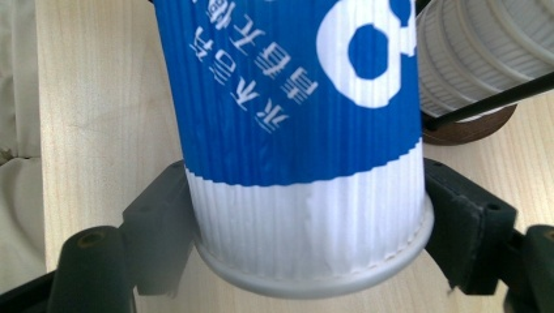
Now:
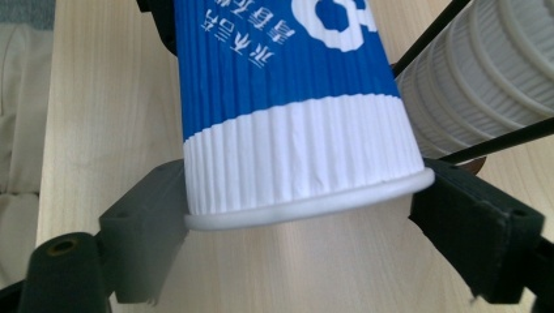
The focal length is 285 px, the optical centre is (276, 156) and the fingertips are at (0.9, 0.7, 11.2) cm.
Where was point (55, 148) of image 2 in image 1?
[51, 110]
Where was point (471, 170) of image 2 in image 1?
[496, 120]
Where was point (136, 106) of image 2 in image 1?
[130, 60]
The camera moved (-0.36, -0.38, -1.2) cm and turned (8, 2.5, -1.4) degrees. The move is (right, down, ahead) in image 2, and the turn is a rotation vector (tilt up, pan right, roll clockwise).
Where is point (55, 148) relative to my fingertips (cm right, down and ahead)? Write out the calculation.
Match in image 1: (51, 110)
Lens distortion: small
Corrected for the turn = (51, 110) rotated by (-8, -2.5, 1.4) degrees = (34, 144)
Parallax in x = 34 - 55 = -21 px
Pixels from centre = 34 - 276 = -242 px
Depth = (focal length × move right - pixels from centre × move ahead) / parallax = (285 × (-0.36) - (-242) × (-1.2)) / (-21) = (-102.6 - 290.4) / (-21) = -393 / (-21) = 18.7 cm
Right of the camera ≈ -14.7 cm
Down from the camera ≈ -0.5 cm
From the fingertips = (right, down, depth) - fingertips = (-14.7, -0.5, 18.7) - (0.9, 0.7, 11.2) = (-15.6, -1.2, 7.5) cm
If I closed now, would that point be between the fingertips? no
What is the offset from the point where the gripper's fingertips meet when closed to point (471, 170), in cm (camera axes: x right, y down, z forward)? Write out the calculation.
Match in image 1: (496, 120)
Lens distortion: small
Corrected for the turn = (496, 120) rotated by (-8, -2.5, 1.4) degrees = (476, 166)
Parallax in x = 476 - 471 = 5 px, too small to triangulate
Depth by eye ≈ 20.9 cm
Right of the camera = (x - centre x) × depth / focal length = (471 - 276) × 20.9 / 285 = 14.3 cm
Down from the camera = (y - centre y) × depth / focal length = (170 - 156) × 20.9 / 285 = 1.0 cm
From the fingertips = (right, down, depth) - fingertips = (14.3, 1.0, 20.9) - (0.9, 0.7, 11.2) = (13.4, 0.3, 9.7) cm
If I closed now, would that point be between the fingertips? no
